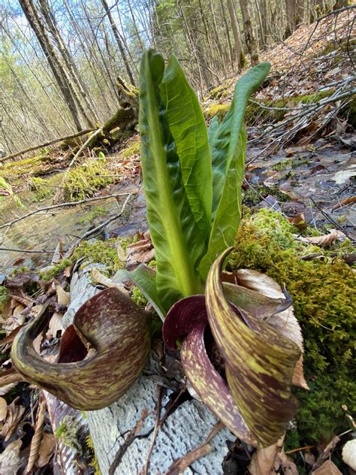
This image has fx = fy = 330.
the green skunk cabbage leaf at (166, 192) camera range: 26.2 cm.
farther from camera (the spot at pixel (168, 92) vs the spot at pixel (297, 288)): The spot at pixel (297, 288).
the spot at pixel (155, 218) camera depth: 28.0 cm.
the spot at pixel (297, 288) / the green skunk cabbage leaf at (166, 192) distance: 17.2 cm.
